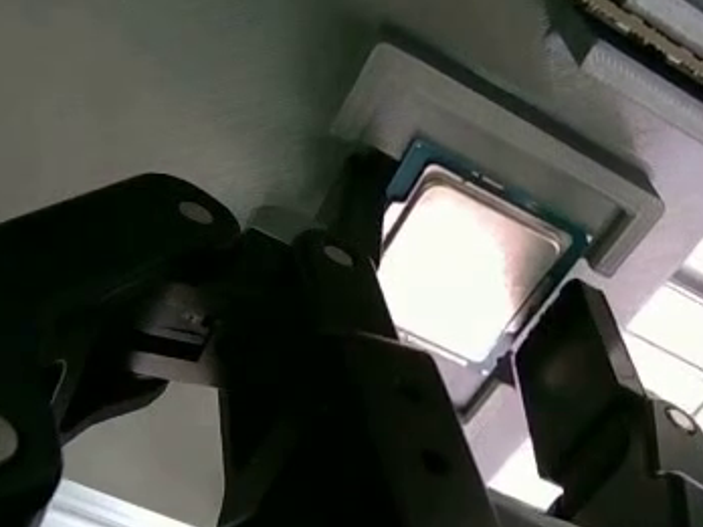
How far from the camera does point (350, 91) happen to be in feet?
0.436

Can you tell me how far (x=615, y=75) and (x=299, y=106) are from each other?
0.184ft

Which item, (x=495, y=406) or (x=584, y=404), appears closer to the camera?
(x=584, y=404)

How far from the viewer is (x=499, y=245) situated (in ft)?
0.465

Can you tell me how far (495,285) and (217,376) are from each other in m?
0.056

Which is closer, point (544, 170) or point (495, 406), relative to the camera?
point (544, 170)

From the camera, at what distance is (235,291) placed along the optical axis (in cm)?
11.4

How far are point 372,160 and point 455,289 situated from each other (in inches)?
1.10

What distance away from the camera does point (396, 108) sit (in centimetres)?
13.5

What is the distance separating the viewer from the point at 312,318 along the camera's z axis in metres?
0.105

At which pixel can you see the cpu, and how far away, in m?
[469, 257], 0.143 m

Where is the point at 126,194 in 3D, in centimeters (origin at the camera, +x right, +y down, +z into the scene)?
(-3.1, -0.9, 11.3)

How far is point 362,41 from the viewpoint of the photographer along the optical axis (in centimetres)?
13.9

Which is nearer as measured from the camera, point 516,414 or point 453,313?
point 453,313

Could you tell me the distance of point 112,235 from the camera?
0.338ft

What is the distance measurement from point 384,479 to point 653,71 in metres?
0.074

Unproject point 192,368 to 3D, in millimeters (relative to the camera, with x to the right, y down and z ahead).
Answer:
(-22, 15, 115)

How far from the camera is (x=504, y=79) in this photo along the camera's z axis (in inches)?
5.53
